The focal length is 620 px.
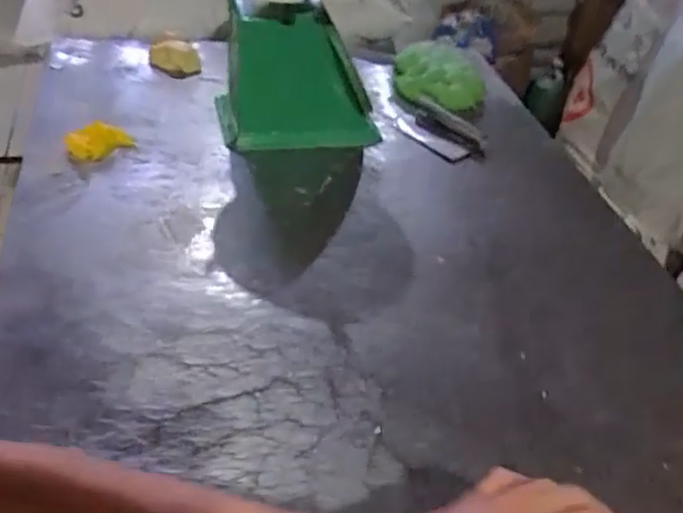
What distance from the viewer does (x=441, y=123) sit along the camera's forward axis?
3.735 feet

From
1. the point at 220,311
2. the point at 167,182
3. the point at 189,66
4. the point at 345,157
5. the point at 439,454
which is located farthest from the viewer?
the point at 189,66

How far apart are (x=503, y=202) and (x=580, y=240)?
0.127 metres

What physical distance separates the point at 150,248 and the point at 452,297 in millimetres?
401

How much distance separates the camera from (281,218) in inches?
35.06

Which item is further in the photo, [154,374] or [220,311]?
[220,311]

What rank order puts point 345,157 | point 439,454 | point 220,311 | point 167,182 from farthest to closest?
point 345,157 > point 167,182 > point 220,311 > point 439,454

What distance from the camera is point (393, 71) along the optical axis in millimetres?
1258

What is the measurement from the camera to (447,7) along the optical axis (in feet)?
8.549

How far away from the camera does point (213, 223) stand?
866 millimetres

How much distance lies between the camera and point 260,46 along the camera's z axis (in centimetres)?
96.7

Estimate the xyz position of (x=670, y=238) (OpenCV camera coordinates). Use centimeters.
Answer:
(95.8, -5.4, 180.6)

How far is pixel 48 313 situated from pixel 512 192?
2.255 feet

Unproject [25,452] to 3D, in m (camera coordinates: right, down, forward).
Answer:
(-0.173, 0.107, 0.339)

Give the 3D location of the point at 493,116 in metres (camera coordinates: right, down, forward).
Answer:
(0.286, -0.264, 1.163)

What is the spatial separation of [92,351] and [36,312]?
4.30 inches

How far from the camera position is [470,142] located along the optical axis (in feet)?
3.542

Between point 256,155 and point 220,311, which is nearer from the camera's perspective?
point 220,311

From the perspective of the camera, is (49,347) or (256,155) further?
(256,155)

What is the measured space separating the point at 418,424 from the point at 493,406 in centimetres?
9.4

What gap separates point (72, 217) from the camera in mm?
852

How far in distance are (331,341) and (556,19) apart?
7.813ft

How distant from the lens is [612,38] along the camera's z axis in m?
2.086
